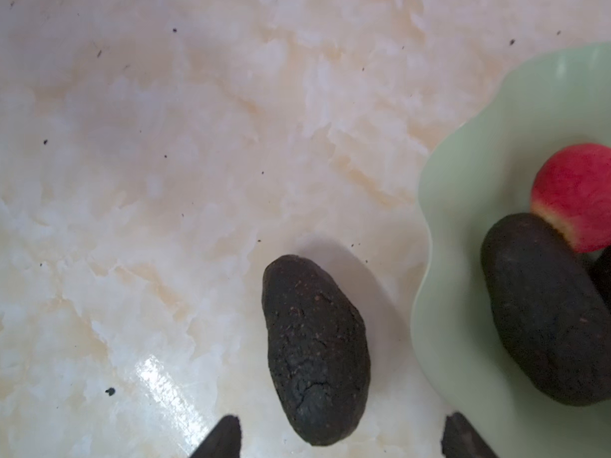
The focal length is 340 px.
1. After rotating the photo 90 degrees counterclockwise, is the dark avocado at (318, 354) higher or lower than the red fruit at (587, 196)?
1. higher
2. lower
2.
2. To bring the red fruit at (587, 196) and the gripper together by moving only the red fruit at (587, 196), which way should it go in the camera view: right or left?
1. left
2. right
1.
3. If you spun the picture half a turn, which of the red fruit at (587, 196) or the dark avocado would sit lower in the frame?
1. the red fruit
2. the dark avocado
1.
